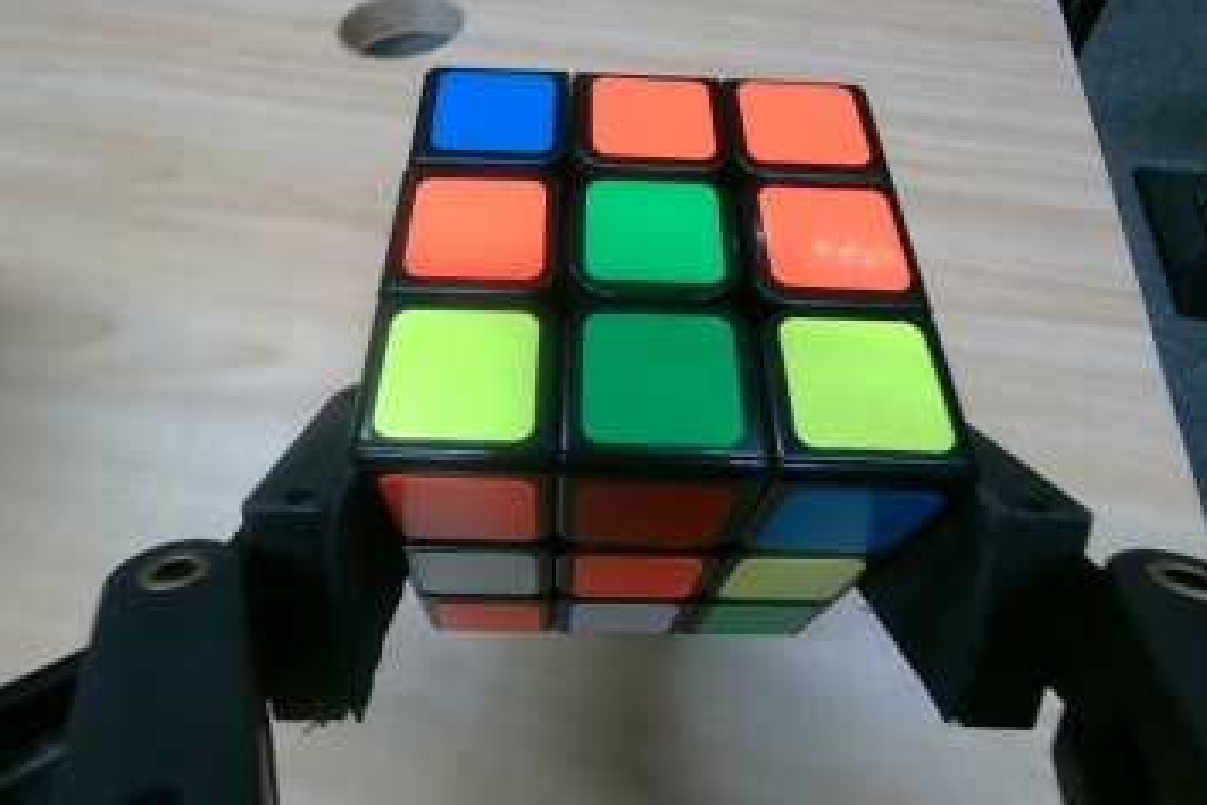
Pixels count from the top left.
Q: Is the breadth of the scrambled puzzle cube smaller than 2.3 cm? Answer yes or no.
A: No.
Q: What's the range from the camera to the scrambled puzzle cube?
A: In this image, the depth of the scrambled puzzle cube is roughly 6.5 cm.
